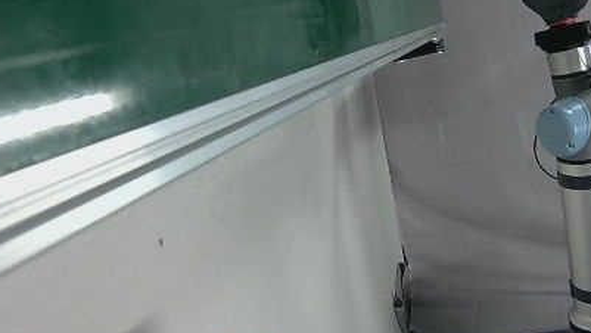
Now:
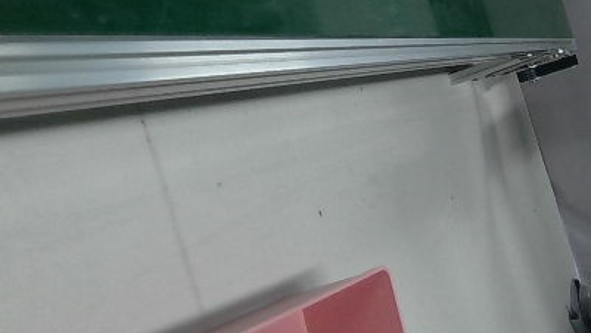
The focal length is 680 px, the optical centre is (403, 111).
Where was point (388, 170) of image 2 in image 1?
[241, 170]
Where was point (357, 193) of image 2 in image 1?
[205, 207]
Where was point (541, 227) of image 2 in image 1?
[377, 211]
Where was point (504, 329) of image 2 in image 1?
out of view
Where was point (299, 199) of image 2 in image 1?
[136, 227]
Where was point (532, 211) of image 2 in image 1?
[371, 195]
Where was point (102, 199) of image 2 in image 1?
out of view
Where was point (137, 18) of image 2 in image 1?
out of view
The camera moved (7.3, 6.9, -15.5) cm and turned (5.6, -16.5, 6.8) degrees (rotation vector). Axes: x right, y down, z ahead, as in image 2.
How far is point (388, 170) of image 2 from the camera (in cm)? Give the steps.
Same point in image 1: (241, 170)
Lens distortion: small
Without the rotation = (241, 170) rotated by (-5.6, 16.5, -6.8) degrees = (451, 243)
Parallax in y = 243 - 170 = 73 px
Pixels from centre = 243 - 111 = 132 px
Depth = (focal length * move down - pixels from centre * move ahead) / parallax = (680 * 6.9 - 132 * (-15.5)) / 73 = (4692 - (-2046)) / 73 = 6738 / 73 = 92.3 cm
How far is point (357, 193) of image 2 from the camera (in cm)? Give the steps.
Same point in image 1: (205, 207)
Lens distortion: small
Without the rotation = (205, 207) rotated by (-5.6, 16.5, -6.8) degrees = (420, 282)
Parallax in y = 282 - 193 = 89 px
Pixels from centre = 282 - 111 = 171 px
Depth = (focal length * move down - pixels from centre * move ahead) / parallax = (680 * 6.9 - 171 * (-15.5)) / 89 = (4692 - (-2650.5)) / 89 = 7342.5 / 89 = 82.5 cm
